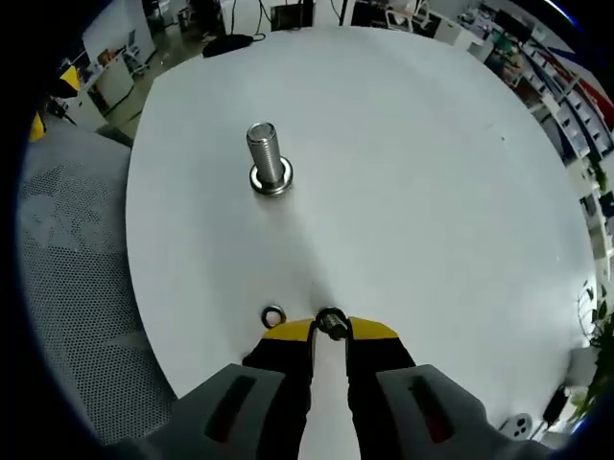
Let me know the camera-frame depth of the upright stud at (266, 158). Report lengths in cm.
Somewhere near 12 centimeters.

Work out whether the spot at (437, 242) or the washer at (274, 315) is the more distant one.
My answer is the spot at (437, 242).

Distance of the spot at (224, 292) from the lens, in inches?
I'd estimate 6 inches.

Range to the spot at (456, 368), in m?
I'd estimate 0.13 meters.

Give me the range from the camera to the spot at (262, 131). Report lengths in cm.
It's roughly 11 centimeters from the lens.

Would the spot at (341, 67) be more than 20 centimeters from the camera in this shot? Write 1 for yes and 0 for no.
1

